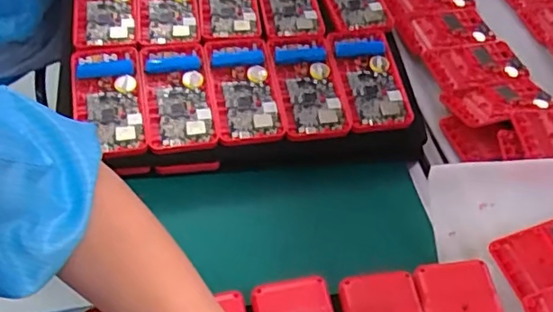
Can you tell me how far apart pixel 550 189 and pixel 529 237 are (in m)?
0.06

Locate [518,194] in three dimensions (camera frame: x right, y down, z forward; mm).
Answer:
(224, 35, 522)

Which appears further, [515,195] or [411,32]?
[411,32]

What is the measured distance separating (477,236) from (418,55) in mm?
218

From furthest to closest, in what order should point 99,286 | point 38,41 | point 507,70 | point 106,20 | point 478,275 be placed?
point 38,41 > point 507,70 > point 106,20 > point 478,275 > point 99,286

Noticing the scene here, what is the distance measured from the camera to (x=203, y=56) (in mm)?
553

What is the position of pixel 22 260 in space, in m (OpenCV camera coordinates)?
(-0.159, 0.065, 0.353)

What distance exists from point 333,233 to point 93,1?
0.34m

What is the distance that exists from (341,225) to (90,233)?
0.754 ft

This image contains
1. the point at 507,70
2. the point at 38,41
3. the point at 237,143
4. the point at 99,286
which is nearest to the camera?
the point at 99,286

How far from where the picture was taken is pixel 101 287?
37.9cm

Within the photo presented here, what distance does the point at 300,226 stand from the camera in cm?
51.1

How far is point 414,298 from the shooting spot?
44.6 cm

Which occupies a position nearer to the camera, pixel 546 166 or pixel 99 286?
pixel 99 286

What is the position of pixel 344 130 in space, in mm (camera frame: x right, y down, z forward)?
(63, -24, 521)

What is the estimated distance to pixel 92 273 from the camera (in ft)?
1.24

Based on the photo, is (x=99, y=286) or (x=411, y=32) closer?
(x=99, y=286)

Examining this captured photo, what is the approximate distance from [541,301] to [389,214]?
0.14 meters

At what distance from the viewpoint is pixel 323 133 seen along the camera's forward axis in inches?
20.41

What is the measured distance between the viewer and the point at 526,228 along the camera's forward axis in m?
0.51

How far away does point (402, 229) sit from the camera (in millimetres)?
516

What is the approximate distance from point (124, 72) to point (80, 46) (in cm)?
5.6

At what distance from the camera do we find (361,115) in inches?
20.98
